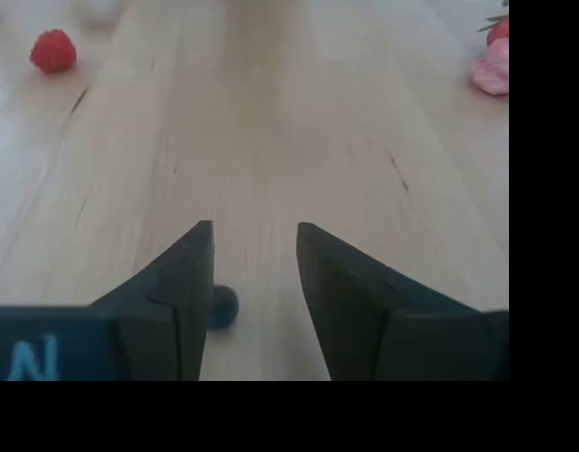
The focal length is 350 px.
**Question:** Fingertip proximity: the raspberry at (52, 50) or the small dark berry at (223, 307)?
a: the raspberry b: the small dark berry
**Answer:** b

